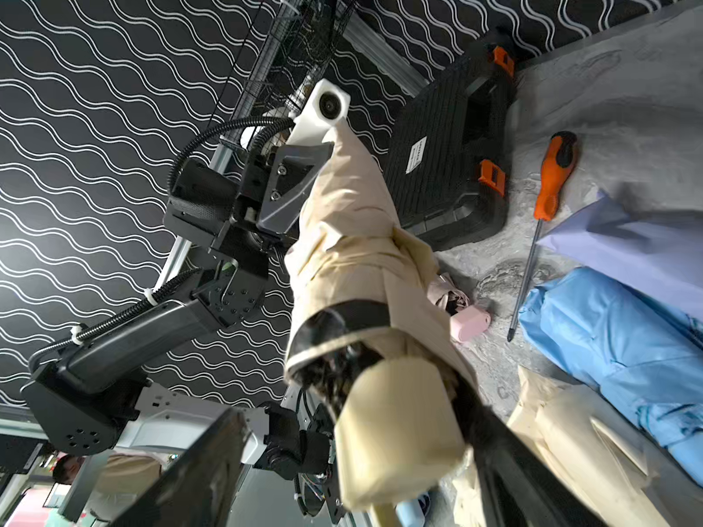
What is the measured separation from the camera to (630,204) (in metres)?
0.299

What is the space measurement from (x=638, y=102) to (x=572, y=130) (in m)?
0.067

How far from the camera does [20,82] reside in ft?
1.694

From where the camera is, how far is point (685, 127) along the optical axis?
0.283 m

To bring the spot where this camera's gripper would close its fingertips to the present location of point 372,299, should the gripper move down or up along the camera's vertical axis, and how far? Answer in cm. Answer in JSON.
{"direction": "up", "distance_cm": 3.8}

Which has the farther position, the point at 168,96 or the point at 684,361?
the point at 168,96

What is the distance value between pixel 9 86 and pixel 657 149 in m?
0.946

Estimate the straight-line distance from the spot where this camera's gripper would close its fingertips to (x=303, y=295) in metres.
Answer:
0.045

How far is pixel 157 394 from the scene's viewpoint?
43.0 centimetres

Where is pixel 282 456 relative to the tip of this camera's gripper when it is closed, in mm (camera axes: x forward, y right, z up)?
(392, -115, -244)

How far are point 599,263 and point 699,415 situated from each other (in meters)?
0.116

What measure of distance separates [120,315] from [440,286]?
40.4 centimetres

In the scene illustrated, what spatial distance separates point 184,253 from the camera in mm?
652

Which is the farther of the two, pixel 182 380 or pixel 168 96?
pixel 182 380

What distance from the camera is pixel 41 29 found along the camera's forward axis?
511mm

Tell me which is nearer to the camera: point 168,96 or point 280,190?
point 280,190

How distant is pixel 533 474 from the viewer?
2.45 inches

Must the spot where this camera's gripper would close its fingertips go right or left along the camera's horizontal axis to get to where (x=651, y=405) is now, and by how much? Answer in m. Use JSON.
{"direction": "right", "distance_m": 0.207}

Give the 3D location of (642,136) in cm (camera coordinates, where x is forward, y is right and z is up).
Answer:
(31.2, 31.8, 12.9)

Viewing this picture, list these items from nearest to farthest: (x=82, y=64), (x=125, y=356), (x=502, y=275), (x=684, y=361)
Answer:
1. (x=684, y=361)
2. (x=125, y=356)
3. (x=502, y=275)
4. (x=82, y=64)

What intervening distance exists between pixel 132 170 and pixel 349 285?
27.41 inches

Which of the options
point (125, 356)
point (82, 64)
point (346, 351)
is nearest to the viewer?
point (346, 351)

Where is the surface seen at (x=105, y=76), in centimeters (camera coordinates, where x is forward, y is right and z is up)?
(55.6, -46.0, 32.7)

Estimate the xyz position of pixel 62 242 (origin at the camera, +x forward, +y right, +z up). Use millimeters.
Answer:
(589, -566, 39)

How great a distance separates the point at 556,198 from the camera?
359 millimetres

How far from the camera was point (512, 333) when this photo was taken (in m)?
0.357

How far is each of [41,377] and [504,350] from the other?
52.1 cm
